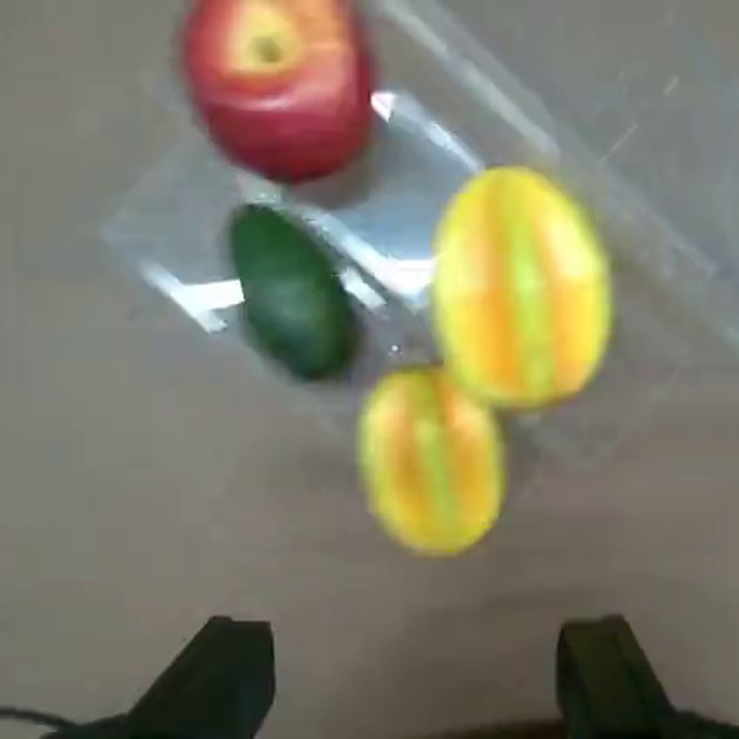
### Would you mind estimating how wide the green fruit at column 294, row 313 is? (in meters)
~0.050 metres

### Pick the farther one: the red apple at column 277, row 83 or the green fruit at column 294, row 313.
the green fruit

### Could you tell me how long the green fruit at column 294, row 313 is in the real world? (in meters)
~0.094 metres

